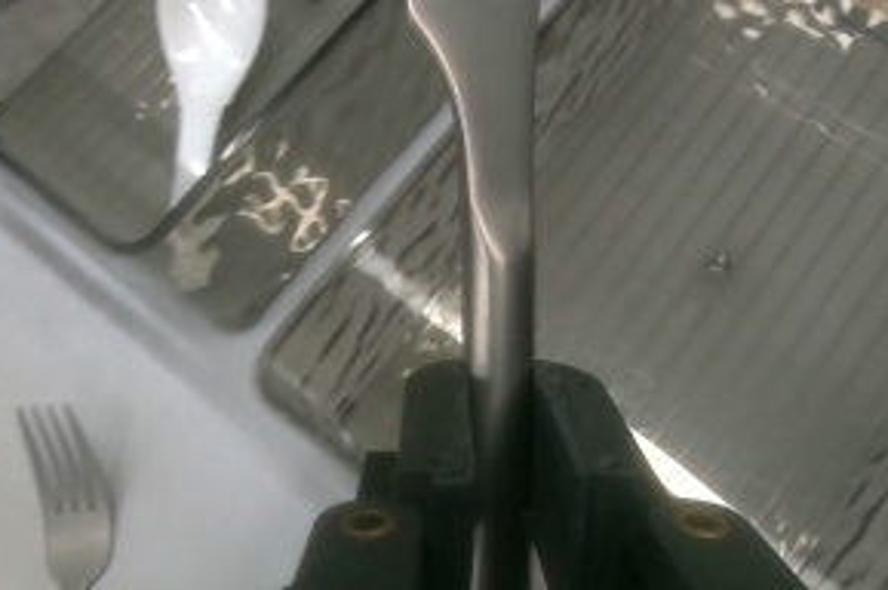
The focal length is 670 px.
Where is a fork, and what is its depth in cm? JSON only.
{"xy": [72, 483], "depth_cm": 23.3}
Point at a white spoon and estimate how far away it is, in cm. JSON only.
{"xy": [201, 53], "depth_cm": 25.5}
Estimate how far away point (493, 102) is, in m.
0.085
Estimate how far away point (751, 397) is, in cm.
22.4
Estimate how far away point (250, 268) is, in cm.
21.6
